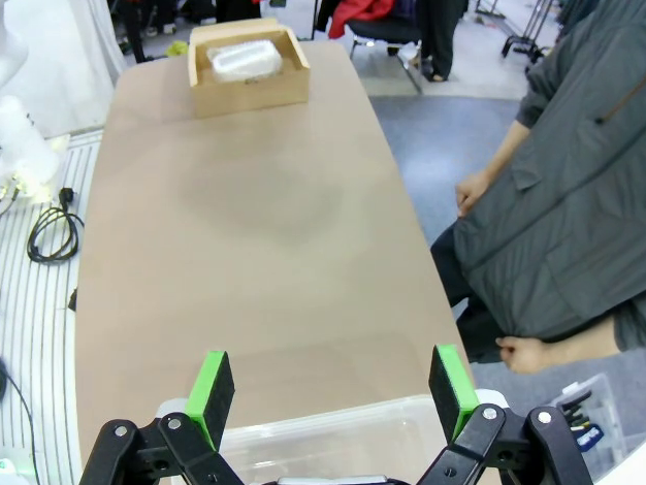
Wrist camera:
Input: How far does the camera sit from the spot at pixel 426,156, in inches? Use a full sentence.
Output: Relative to the camera, the spot at pixel 426,156 sits at a depth of 77.3in.
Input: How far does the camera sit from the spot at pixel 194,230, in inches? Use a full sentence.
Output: Relative to the camera, the spot at pixel 194,230 sits at a depth of 23.7in.
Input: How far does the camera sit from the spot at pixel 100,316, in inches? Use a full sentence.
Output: Relative to the camera, the spot at pixel 100,316 sits at a depth of 20.2in.
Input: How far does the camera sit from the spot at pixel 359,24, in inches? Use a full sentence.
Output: Relative to the camera, the spot at pixel 359,24 sits at a depth of 75.9in.
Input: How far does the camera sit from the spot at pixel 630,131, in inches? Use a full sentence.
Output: Relative to the camera, the spot at pixel 630,131 sits at a depth of 13.7in.
